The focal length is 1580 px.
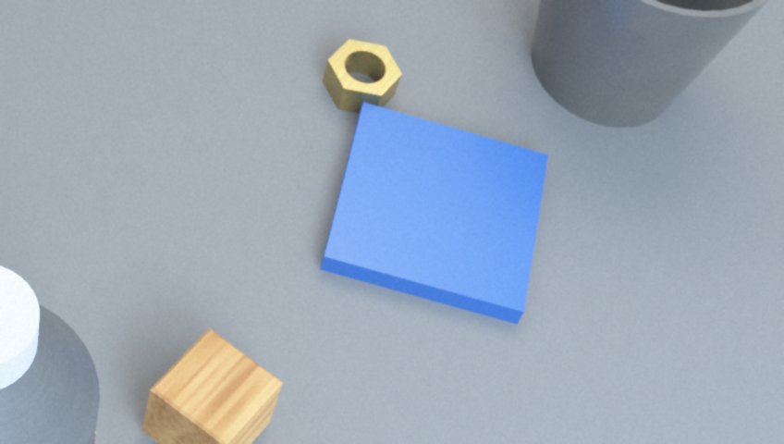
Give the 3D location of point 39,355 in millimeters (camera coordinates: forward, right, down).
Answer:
(403, -90, 34)

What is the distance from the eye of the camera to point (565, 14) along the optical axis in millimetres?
609

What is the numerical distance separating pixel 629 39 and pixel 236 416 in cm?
21.1

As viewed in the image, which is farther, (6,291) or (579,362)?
(579,362)

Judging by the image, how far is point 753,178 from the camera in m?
0.650

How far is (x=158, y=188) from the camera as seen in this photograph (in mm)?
583

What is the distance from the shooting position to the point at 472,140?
617 millimetres

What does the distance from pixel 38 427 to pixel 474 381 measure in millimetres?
202

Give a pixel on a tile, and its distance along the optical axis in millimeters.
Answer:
(437, 214), 593 millimeters

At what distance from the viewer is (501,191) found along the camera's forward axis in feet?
1.988

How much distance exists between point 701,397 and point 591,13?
0.488 feet

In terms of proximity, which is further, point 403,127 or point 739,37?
point 739,37

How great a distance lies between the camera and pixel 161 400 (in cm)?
50.2

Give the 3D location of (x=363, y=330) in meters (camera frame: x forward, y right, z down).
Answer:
(0.567, -0.010, 0.039)

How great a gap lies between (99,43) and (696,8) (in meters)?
0.245

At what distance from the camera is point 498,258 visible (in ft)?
1.927

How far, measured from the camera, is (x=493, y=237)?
592mm

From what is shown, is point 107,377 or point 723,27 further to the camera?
point 723,27
